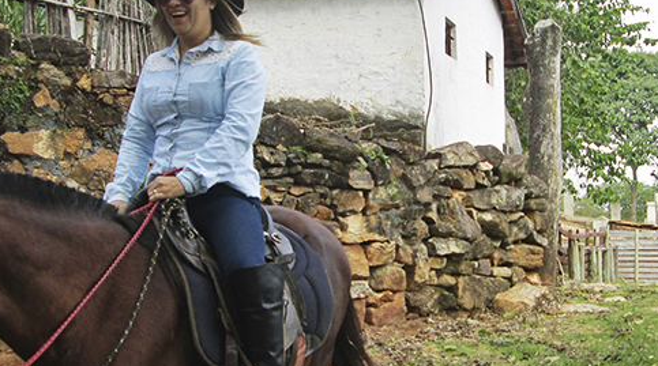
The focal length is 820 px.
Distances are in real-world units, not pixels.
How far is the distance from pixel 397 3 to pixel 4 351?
7.48 metres

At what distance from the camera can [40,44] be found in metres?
6.14

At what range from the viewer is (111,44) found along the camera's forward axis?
7.04 m

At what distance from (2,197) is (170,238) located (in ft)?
1.98

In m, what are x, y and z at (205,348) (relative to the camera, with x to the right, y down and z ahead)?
(-0.43, 0.58, 2.88)

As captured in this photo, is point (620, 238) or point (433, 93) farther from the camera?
point (620, 238)

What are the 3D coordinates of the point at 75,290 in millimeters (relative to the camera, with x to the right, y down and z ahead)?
(-793, 339, 2643)

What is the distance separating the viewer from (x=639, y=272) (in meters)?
17.7

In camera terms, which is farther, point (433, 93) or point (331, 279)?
point (433, 93)

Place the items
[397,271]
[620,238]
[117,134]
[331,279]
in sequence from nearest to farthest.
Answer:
[331,279], [117,134], [397,271], [620,238]

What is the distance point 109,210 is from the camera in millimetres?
2920

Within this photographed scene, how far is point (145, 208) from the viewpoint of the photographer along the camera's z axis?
121 inches

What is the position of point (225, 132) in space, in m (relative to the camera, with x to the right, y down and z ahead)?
(-0.38, -0.19, 3.09)

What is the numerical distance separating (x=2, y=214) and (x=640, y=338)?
723 cm

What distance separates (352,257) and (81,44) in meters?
3.52

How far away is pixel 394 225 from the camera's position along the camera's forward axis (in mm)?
8967

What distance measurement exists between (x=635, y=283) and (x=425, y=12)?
23.0ft

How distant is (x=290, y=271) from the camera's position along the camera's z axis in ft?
11.5

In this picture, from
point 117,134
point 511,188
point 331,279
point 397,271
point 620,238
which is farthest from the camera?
point 620,238

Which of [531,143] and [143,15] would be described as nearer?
[143,15]

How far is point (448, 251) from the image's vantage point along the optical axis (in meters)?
9.57

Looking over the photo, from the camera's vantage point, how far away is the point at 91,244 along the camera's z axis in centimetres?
276

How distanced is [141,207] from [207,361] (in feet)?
2.26
